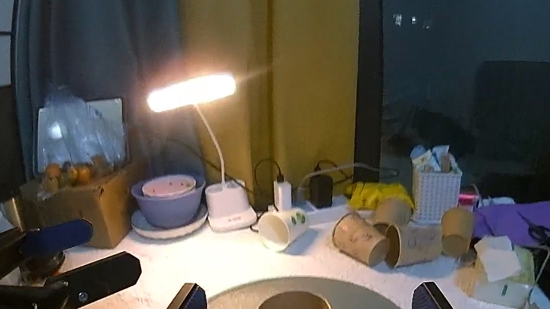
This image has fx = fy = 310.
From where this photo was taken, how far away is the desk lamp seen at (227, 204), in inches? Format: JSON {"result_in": 26.1}
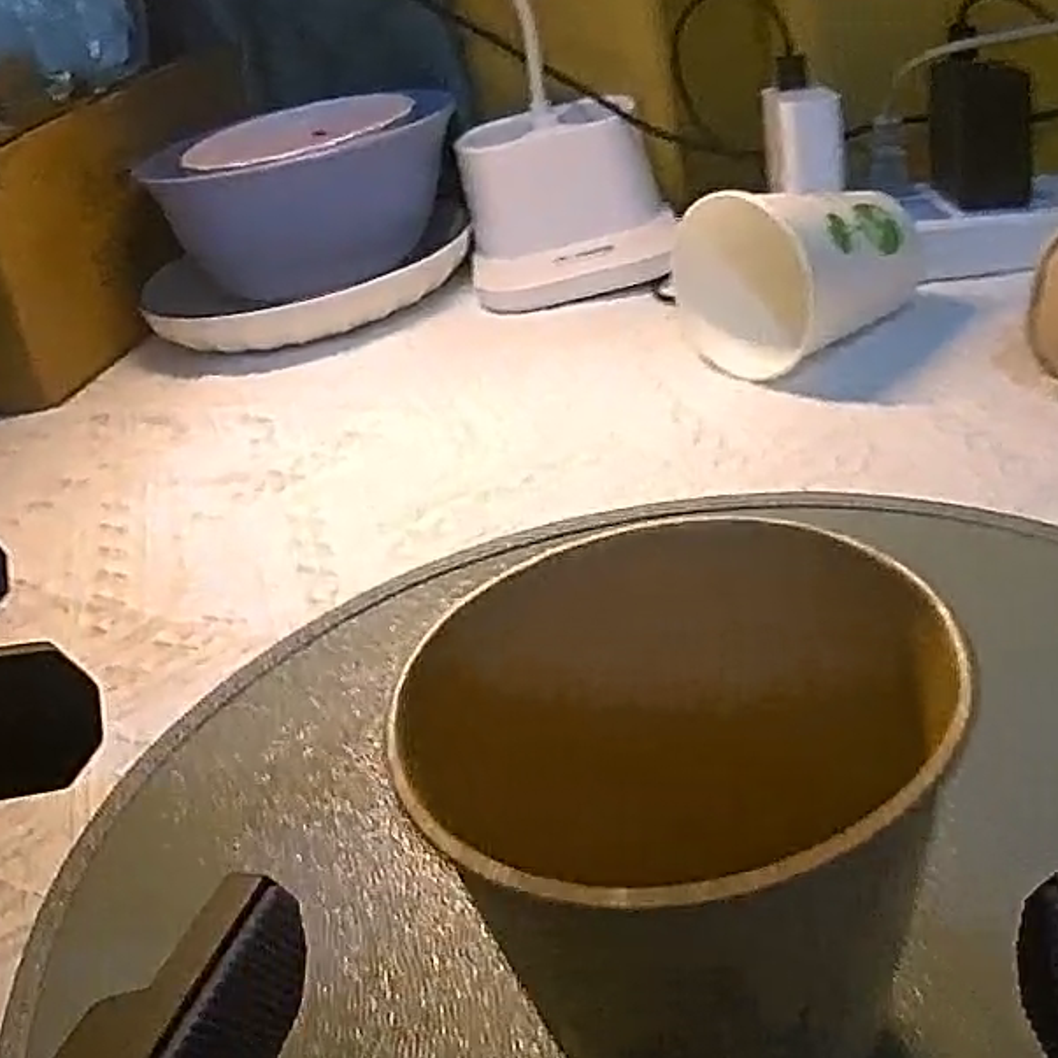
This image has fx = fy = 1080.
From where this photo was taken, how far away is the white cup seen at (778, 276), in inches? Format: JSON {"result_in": 14.7}
